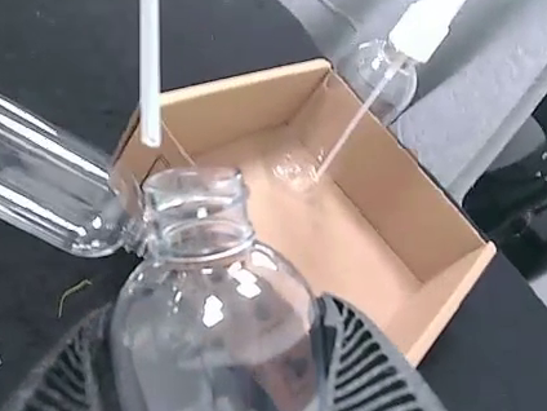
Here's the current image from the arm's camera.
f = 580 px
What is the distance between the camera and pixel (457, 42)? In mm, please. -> 580 mm, roughly.
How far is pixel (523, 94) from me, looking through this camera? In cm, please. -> I'd say 56.2 cm.
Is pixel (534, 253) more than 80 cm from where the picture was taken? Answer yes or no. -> Yes.
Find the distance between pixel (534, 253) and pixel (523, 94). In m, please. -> Close to 1.084 m.
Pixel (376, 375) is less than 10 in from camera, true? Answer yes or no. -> Yes.
